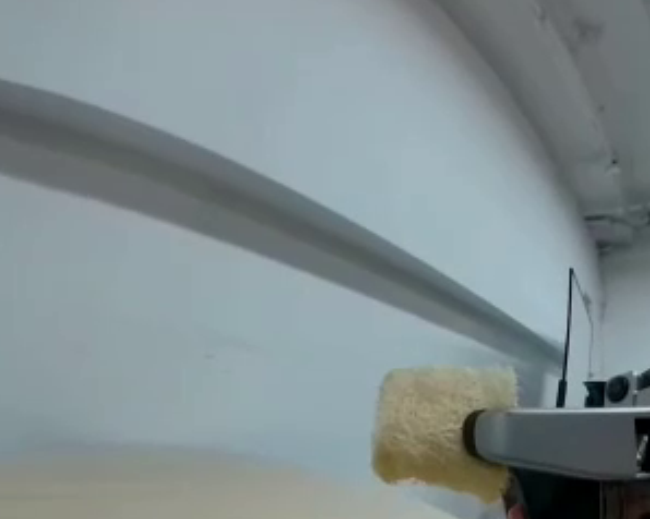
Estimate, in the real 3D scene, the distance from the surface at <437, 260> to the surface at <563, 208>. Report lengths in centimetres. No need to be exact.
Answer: Approximately 183cm.
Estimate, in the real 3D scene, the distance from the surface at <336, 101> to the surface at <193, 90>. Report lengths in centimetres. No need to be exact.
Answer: Approximately 42cm.
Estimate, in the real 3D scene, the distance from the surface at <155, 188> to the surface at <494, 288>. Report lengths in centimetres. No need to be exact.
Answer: Approximately 133cm.
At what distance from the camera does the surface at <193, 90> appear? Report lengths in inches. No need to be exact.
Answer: Roughly 30in from the viewpoint.
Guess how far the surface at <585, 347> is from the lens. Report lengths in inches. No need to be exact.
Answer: Somewhere near 60in.
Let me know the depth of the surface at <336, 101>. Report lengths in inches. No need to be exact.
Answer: About 40in from the camera.
